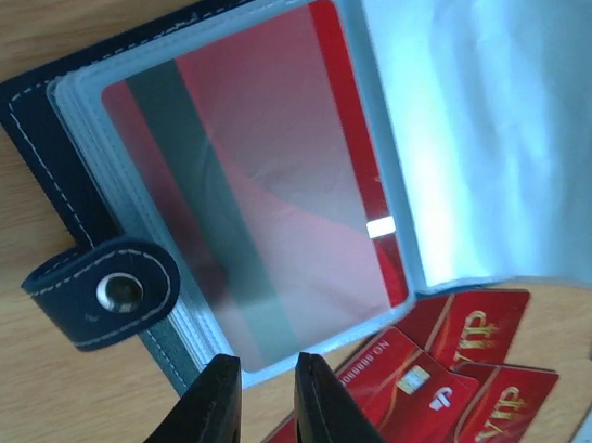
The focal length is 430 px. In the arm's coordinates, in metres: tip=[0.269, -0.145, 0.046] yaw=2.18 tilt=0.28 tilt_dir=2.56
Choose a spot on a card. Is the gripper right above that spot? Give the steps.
Card: pixel (243, 133)
Where the gripper would land: (247, 323)
Gap right in the image: about -0.001 m
Gap up in the image: about 0.052 m
Image right, in the arm's axes = (cos(yaw), sin(yaw)) = (cos(2.18), sin(2.18)) = (-0.572, 0.820)
Image up, in the arm's axes = (-sin(yaw), cos(yaw)) = (-0.820, -0.572)
Move = gap right * image right + gap up * image up = -0.001 * (-0.572, 0.820) + 0.052 * (-0.820, -0.572) = (-0.042, -0.031) m
Goal = tip + move = (0.269, -0.145) + (-0.042, -0.031) = (0.227, -0.176) m
Length of the move = sqrt((-0.042)^2 + (-0.031)^2) = 0.052 m
Lined up (within 0.02 m)? 0.052 >= 0.02, so no
